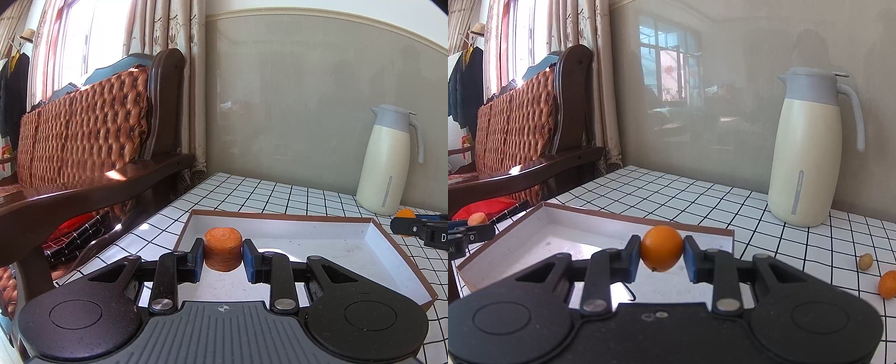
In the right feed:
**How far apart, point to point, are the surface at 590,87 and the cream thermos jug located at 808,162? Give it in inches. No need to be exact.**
25 inches.

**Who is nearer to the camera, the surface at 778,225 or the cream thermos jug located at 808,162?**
The cream thermos jug located at 808,162.

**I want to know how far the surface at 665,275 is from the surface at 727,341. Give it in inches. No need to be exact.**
10 inches.

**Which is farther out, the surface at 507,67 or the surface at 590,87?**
The surface at 507,67.

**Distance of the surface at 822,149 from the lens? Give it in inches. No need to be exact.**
12 inches.

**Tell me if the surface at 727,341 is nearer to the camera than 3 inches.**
Yep.

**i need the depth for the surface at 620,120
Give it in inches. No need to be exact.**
28 inches.

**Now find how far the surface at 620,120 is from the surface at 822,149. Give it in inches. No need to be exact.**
23 inches.

